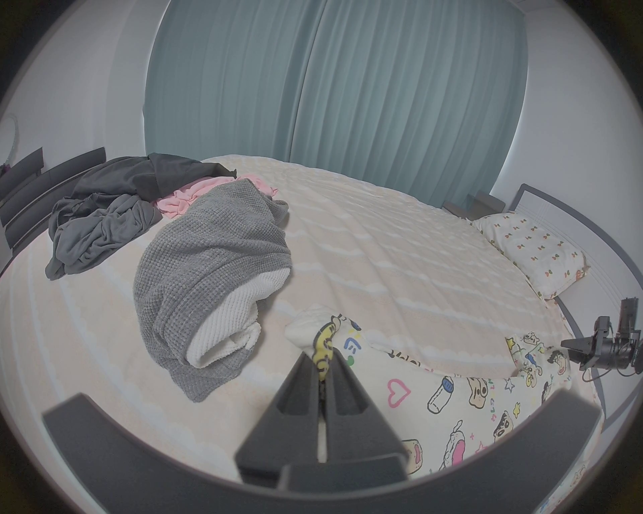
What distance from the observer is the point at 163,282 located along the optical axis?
9.9cm

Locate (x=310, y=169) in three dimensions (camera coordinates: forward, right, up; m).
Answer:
(0.855, -0.054, 0.464)

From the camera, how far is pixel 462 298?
0.266 m

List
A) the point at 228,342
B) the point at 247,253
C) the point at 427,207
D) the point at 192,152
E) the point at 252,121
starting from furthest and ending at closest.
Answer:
the point at 192,152 > the point at 252,121 > the point at 427,207 > the point at 247,253 > the point at 228,342

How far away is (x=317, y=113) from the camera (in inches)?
38.81

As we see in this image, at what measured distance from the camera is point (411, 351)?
0.169 m

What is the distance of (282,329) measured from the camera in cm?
16.8

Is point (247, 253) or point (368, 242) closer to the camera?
point (247, 253)

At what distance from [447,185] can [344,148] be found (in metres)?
0.893

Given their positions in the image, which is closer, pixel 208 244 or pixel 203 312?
pixel 203 312

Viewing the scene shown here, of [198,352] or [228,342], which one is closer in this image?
[198,352]

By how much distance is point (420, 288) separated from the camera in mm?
266

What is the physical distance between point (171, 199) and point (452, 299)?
23.16 inches

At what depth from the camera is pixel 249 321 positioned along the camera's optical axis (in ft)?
0.437

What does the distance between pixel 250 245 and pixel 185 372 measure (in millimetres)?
126

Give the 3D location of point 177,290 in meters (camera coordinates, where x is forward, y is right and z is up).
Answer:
(0.098, -0.098, -0.023)

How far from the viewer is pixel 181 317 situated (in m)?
0.092

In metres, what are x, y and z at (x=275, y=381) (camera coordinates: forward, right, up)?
(0.126, -0.038, -0.106)

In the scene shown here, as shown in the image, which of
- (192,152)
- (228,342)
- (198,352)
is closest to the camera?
(198,352)

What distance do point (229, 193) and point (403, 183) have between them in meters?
1.337

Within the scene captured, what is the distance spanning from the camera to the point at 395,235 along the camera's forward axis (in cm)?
42.2

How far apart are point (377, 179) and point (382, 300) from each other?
4.056 ft
